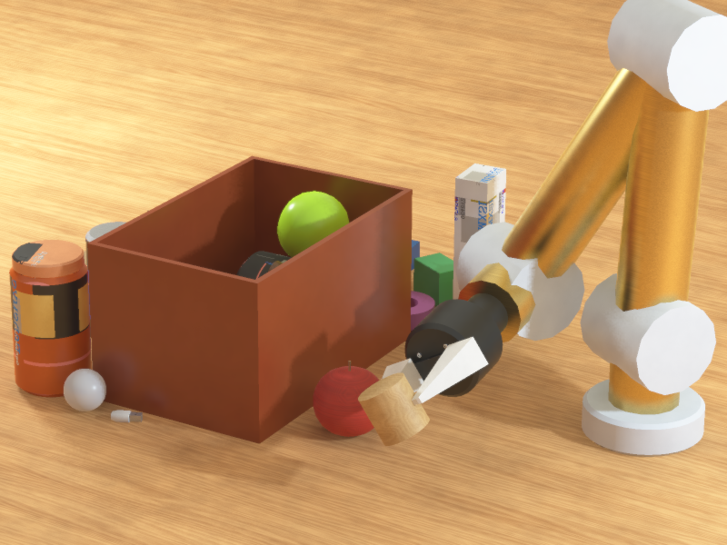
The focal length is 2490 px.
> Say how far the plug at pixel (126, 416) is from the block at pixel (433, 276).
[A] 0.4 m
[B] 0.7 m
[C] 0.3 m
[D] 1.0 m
[A] 0.4 m
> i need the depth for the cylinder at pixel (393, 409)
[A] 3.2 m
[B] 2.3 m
[B] 2.3 m
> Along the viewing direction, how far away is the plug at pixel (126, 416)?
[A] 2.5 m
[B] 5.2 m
[A] 2.5 m
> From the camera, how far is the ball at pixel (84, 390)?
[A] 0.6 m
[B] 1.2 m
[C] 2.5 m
[C] 2.5 m
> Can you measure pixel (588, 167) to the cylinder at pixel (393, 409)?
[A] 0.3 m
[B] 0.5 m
[A] 0.3 m
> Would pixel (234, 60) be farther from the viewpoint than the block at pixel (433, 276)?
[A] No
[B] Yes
[B] Yes
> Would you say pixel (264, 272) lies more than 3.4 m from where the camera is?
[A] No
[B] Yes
[A] No
